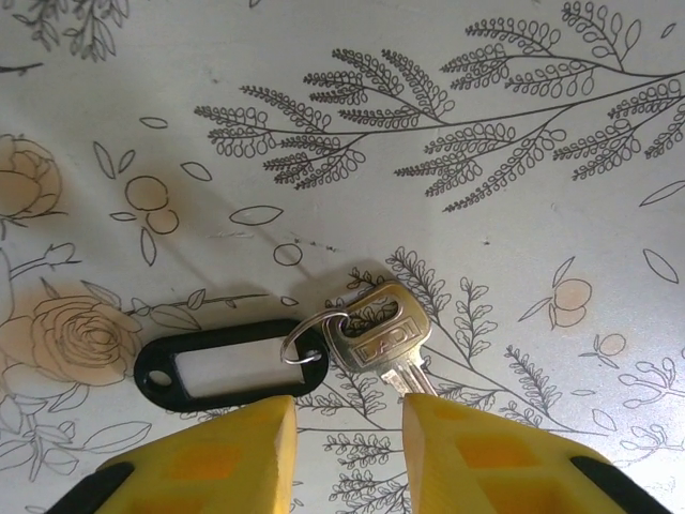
[INFO] straight-line distance the key near x=375, y=333 to the spot at x=369, y=111: 5.0 cm.
[INFO] straight-line distance the spot at x=142, y=408 to the spot at x=585, y=348: 11.6 cm.
[INFO] straight-line distance the spot at x=215, y=167 to the spot at x=610, y=195: 8.6 cm.
